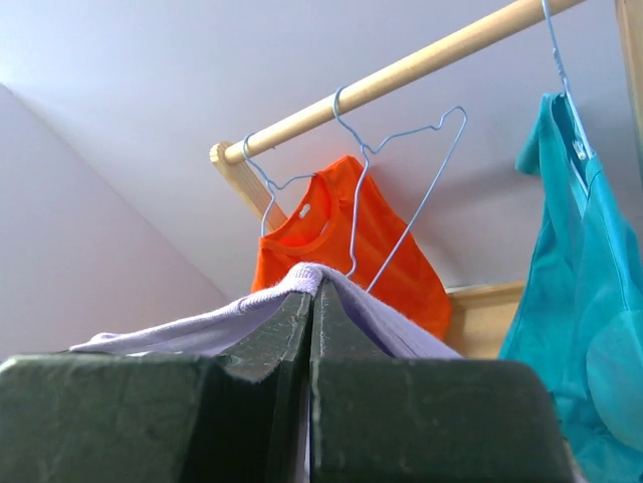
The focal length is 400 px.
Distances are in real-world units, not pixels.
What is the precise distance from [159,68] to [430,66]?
22.31 inches

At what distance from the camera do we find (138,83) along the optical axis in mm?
787

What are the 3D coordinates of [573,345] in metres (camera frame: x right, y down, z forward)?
(0.343, 0.149, 0.550)

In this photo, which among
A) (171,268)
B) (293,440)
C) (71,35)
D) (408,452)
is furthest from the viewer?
(171,268)

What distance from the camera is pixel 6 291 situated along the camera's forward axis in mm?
758

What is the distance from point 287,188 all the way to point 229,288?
0.45 metres

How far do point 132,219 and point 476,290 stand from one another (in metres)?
0.86

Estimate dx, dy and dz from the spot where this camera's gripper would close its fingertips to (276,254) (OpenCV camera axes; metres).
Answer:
(-0.073, 0.003, 0.440)

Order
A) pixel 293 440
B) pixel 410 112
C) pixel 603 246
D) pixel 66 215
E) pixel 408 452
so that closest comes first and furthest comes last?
pixel 408 452 → pixel 293 440 → pixel 603 246 → pixel 410 112 → pixel 66 215

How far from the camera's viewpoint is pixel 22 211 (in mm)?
815

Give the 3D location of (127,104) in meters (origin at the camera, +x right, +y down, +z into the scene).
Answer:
(-0.427, -0.285, 0.826)

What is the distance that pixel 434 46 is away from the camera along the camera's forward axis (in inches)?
16.31

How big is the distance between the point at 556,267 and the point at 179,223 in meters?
0.87

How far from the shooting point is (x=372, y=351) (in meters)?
0.08

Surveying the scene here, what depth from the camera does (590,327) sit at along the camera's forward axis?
0.38m

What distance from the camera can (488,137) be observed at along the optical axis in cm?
69.1

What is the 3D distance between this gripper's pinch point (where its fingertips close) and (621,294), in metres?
0.28

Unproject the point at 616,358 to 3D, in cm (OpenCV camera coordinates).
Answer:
(24.7, 10.2, 33.5)

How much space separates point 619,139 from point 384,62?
1.317 ft

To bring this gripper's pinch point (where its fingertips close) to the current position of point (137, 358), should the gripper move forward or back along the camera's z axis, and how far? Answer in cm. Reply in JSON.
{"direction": "back", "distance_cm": 11.5}

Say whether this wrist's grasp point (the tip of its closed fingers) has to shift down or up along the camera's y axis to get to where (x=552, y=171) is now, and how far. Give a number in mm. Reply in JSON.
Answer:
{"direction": "up", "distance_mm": 123}

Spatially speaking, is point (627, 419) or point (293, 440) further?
point (627, 419)

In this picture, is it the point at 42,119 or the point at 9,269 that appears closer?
the point at 9,269

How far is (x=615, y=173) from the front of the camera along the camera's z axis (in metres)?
0.67

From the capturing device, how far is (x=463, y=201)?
0.79 meters

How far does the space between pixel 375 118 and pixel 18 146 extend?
30.10 inches
